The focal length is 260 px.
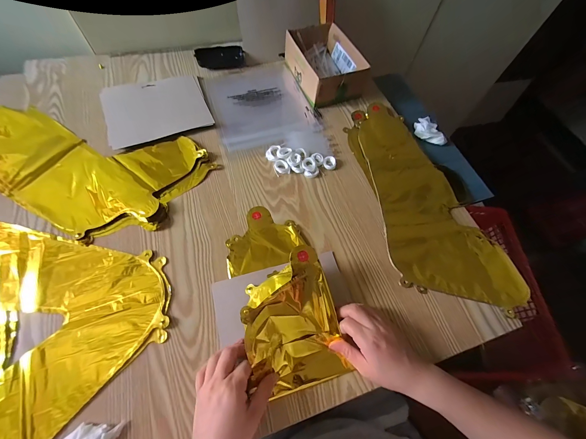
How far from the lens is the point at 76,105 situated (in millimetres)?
539

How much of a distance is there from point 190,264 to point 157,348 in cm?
11.8

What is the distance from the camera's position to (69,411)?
0.302 metres

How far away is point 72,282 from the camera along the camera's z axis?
0.369 metres

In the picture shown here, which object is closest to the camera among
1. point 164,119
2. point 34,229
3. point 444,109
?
point 34,229

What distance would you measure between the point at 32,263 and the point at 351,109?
0.645 m

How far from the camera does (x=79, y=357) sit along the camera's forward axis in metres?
0.327

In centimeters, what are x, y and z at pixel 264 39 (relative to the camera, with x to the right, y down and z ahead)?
(-7.1, -44.0, 62.3)

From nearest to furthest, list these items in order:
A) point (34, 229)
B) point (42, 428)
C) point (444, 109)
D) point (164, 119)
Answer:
point (42, 428), point (34, 229), point (164, 119), point (444, 109)

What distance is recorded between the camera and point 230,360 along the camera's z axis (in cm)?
30.5

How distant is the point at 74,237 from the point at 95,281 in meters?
0.090

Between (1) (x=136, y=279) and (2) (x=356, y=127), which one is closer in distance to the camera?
(1) (x=136, y=279)

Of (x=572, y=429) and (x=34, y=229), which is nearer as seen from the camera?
(x=34, y=229)

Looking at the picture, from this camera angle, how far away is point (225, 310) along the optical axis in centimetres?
36.8

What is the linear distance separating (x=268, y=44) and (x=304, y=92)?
17.0 cm

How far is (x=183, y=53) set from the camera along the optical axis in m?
0.632

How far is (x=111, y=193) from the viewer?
0.436 m

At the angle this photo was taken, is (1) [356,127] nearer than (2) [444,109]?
Yes

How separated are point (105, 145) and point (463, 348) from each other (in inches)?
27.23

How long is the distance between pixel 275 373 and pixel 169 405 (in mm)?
133

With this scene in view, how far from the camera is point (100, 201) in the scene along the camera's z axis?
0.430m

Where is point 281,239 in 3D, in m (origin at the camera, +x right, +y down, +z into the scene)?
(-0.018, 0.034, 0.420)

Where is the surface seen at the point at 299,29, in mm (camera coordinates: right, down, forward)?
(16, -453, 608)
